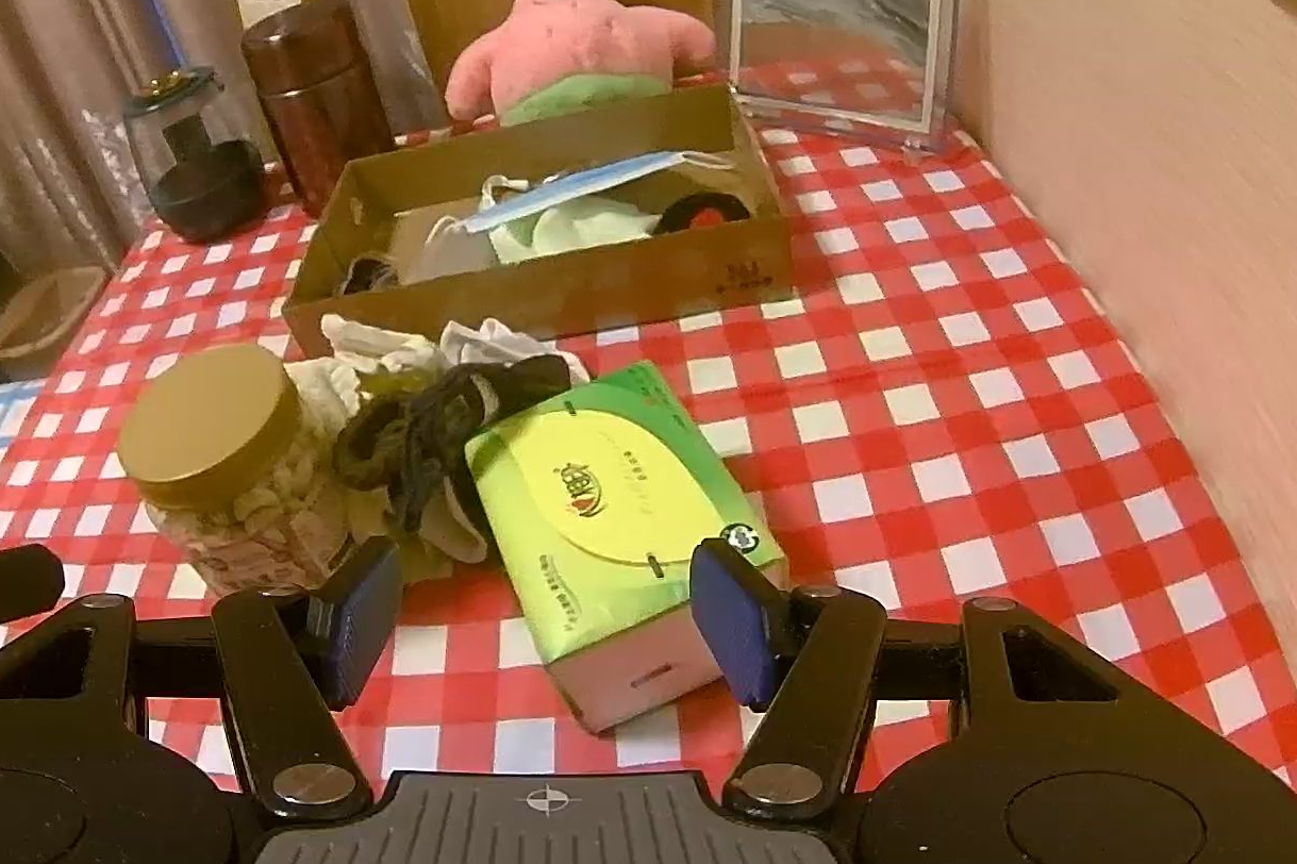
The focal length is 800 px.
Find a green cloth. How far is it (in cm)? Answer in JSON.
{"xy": [580, 90], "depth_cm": 63.5}
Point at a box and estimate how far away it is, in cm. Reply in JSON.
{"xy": [603, 484], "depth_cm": 31.8}
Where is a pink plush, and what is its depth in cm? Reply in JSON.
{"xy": [562, 28], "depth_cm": 62.5}
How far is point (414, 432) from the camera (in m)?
0.336
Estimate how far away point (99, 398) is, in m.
0.605
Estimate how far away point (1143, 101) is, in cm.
33.8
